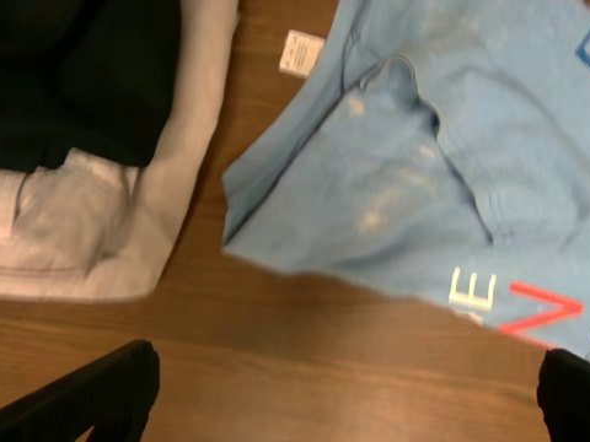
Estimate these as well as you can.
<question>To line the hand up with the black garment located at (68, 62), how far left or right, and how far up or down, in centimeters? No need to be exact.</question>
<answer>left by 11 cm, up by 6 cm</answer>
<question>How far away does the black garment located at (68, 62) sit from the point where this was shot, in centimeters? No need to be exact.</question>
<answer>16 cm</answer>
<question>Distance between end-effector fingertips and the beige garment located at (68, 231), in centimeters? No need to be exact.</question>
<answer>15 cm</answer>
<question>Left or right: where is the pale blue fabric located at (479, 149) relative to the jaws?</question>
<answer>right</answer>
<question>What is the remaining forward travel for the fingers to reach the pale blue fabric located at (479, 149), in centimeters? No need to be exact.</question>
<answer>20 cm</answer>
